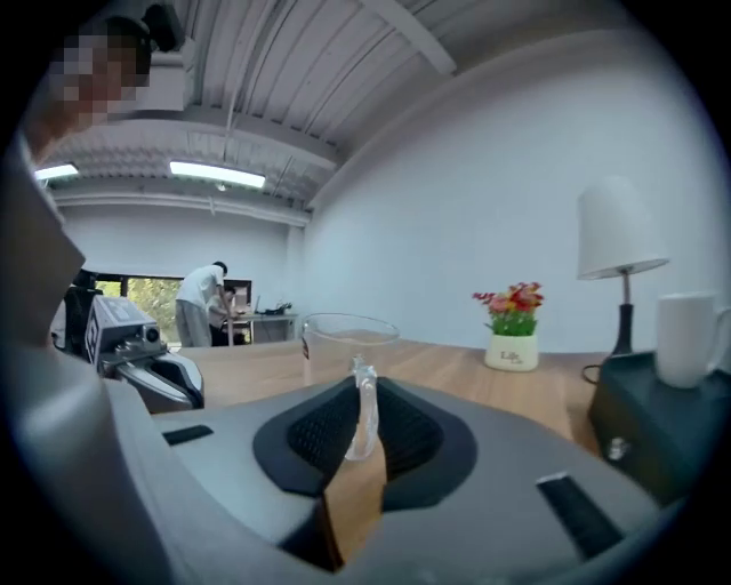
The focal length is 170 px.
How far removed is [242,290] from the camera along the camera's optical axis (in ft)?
9.84

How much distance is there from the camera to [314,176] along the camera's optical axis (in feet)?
8.25

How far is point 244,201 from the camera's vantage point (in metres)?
2.34

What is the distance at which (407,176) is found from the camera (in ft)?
4.17

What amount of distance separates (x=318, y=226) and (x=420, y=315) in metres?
2.20

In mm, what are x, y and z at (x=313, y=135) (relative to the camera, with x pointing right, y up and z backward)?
(-663, 1983, -1703)

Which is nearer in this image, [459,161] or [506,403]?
[506,403]

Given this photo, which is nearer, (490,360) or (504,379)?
(504,379)

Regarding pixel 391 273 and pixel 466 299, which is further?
pixel 391 273

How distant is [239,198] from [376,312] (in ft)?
10.24

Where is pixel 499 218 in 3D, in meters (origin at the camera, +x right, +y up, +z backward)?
(0.754, 0.409, -0.788)

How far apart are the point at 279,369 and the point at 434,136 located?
5.691ft

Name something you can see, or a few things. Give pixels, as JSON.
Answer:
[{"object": "handle", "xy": [362, 402]}]

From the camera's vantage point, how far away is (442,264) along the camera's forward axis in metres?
1.09

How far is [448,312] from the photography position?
1057 mm

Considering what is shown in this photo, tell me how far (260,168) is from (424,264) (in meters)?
2.88

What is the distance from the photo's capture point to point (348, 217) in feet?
6.37

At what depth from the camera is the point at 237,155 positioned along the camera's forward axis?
69.65 inches
